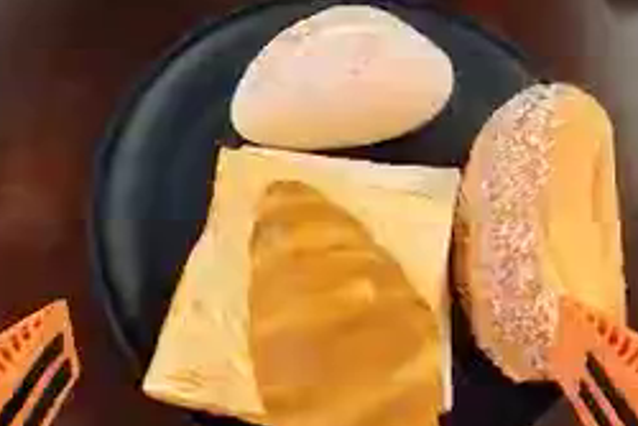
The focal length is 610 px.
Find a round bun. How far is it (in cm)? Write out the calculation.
Position in the image: (340, 77)
Opposite edges: (235, 95), (449, 59)
Span in pixels = √((449 - 235)² + (95 - 59)²) = 217 px
Real span ≈ 10.7 cm
Distance from the camera = focal length · real span / span in pixels = 610 · 10.7 / 217 = 30.1 cm
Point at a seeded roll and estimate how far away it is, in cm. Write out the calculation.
Position in the image: (542, 228)
Opposite edges: (524, 93), (548, 378)
Span in pixels = √((548 - 524)² + (378 - 93)²) = 286 px
Real span ≈ 12.5 cm
Distance from the camera = focal length · real span / span in pixels = 610 · 12.5 / 286 = 26.7 cm
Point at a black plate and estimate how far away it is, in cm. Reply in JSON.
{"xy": [128, 200], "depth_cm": 29.5}
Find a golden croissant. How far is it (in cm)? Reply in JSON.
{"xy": [345, 376], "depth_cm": 19.7}
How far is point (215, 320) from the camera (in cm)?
24.2
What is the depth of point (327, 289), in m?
0.208
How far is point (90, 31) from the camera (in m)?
0.348
